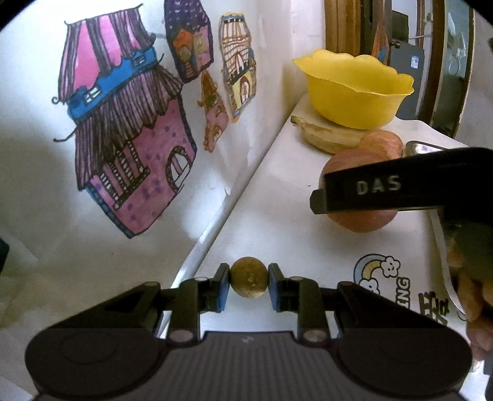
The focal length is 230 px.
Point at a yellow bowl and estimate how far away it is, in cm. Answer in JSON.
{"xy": [356, 92], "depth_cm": 26.2}
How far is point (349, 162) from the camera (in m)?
0.161
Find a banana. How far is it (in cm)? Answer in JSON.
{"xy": [334, 141], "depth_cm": 27.7}
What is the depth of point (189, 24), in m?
0.104
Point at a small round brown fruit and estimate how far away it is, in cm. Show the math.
Pixel: (249, 276)
Edges: (248, 256), (248, 298)
Apparent size = 298 − 256 = 42 px
True size ≈ 2.7 cm
Depth = focal length × true size / apparent size = 230 × 2.7 / 42 = 14.8 cm
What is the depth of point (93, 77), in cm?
6.5
